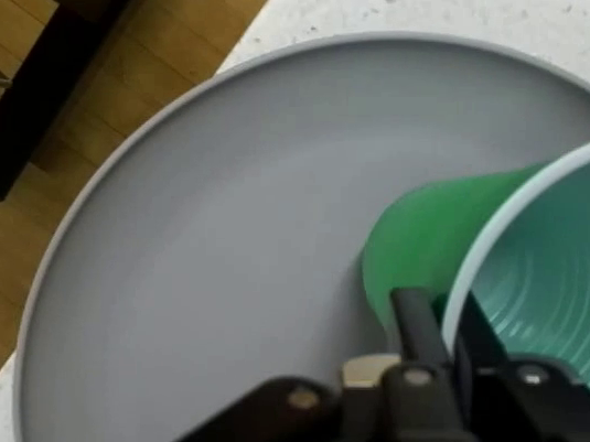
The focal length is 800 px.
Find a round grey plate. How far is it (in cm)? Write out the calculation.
Pixel: (196, 299)
Opposite edges: (15, 397), (534, 59)
Apparent span = √((534 - 15)² + (397 - 59)²) = 619 px
Physical span ≈ 21.1 cm
Depth = focal length · physical span / apparent span = 800 · 21.1 / 619 = 27.3 cm
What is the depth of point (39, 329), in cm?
28.0
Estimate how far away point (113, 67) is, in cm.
111.7
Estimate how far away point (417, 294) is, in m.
0.16
